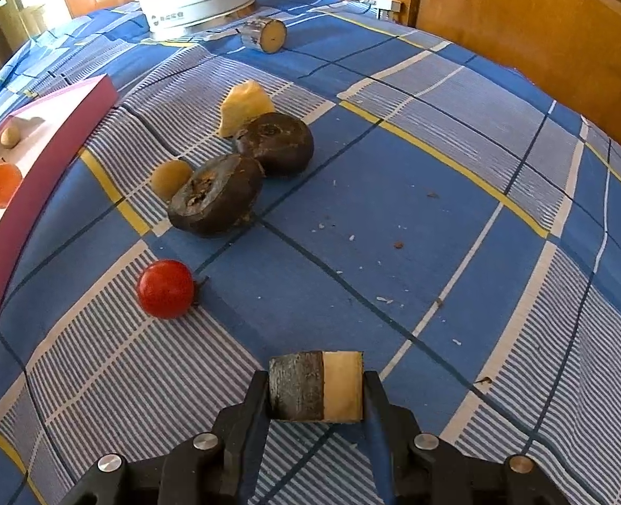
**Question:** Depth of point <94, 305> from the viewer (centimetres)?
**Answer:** About 13.9 centimetres

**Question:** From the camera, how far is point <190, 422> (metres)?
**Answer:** About 0.113 metres

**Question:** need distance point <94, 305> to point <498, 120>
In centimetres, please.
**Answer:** About 30.1 centimetres

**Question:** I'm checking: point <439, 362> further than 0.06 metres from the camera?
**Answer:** Yep

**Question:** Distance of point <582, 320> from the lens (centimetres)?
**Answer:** About 13.1 centimetres

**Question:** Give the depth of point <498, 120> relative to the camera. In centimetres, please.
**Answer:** About 21.2 centimetres

